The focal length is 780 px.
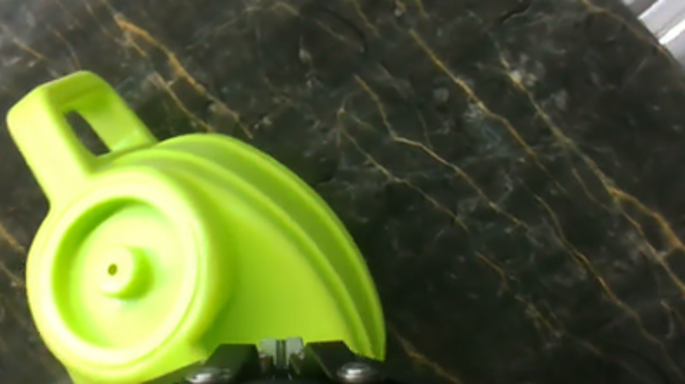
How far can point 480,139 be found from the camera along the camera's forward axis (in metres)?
0.458

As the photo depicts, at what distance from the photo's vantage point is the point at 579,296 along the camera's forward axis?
46.5 cm

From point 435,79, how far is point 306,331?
0.622ft

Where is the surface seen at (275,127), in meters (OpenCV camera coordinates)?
(-0.040, -0.038, 0.461)

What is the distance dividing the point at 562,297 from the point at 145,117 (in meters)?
0.265

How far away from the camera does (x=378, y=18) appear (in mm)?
452

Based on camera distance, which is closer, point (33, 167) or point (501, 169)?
point (33, 167)

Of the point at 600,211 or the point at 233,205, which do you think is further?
the point at 600,211

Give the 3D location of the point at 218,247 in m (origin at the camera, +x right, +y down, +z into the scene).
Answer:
(-0.048, 0.021, 0.302)

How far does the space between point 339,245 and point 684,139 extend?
205 millimetres

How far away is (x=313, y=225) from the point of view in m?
0.388

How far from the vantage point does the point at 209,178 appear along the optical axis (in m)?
0.333

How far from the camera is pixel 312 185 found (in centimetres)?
46.3

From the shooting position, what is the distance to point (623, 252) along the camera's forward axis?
46.2cm

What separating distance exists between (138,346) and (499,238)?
0.238 meters

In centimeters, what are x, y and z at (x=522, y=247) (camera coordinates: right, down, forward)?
(10.3, 3.2, 46.3)

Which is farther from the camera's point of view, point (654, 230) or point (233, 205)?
point (654, 230)

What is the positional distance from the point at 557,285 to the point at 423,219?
84 millimetres

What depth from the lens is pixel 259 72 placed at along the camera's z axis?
0.458 m

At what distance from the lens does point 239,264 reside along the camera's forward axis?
31.6 centimetres

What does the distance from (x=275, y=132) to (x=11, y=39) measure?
0.559ft
